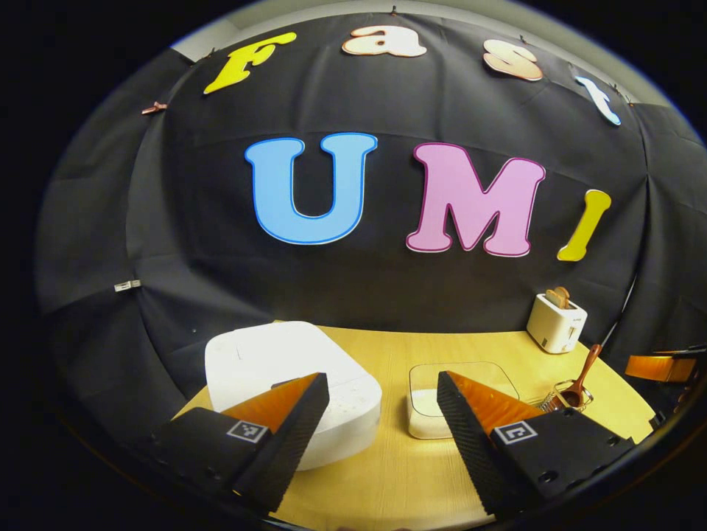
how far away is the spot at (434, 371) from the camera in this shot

approx. 42.8 cm

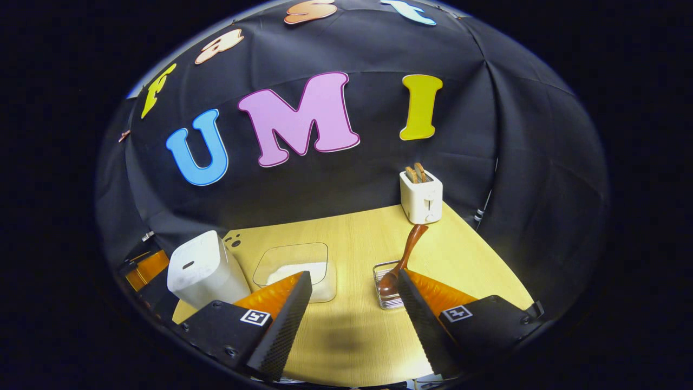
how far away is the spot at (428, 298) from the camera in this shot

approx. 8.8 cm

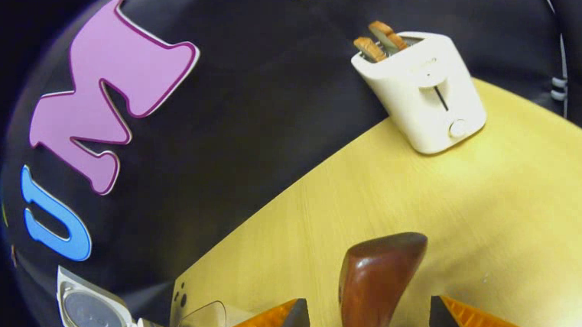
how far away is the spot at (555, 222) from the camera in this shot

approx. 12.0 cm

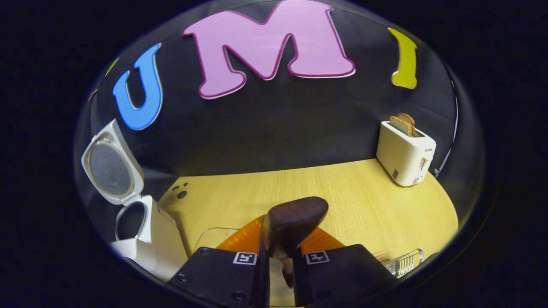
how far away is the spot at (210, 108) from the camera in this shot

approx. 28.8 cm

